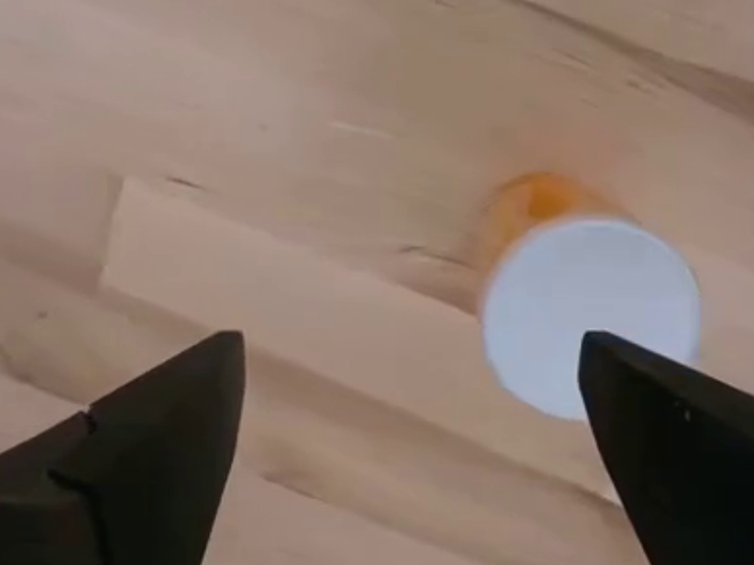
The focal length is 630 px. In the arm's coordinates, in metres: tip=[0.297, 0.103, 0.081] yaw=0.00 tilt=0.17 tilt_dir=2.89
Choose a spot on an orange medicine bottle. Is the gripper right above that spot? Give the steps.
Orange medicine bottle: at (576, 292)
Spot straight below the gripper: (444, 214)
Error right in the image ≈ 0.029 m
Error up in the image ≈ 0.004 m
Image right, in the arm's axes = (cos(yaw), sin(yaw)) = (cos(0.00), sin(0.00)) = (1.000, 0.000)
Image up, in the arm's axes = (-sin(yaw), cos(yaw)) = (0.000, 1.000)
Move = error right × image right + error up × image up = 0.029 × (1.000, 0.000) + 0.004 × (0.000, 1.000) = (0.029, 0.004) m
Target = tip + move = (0.297, 0.103) + (0.029, 0.004) = (0.326, 0.107) m
Length of the move = √(0.029² + 0.004²) = 0.029 m
Lined up (within 0.02 m)? 0.029 ≥ 0.02, so no
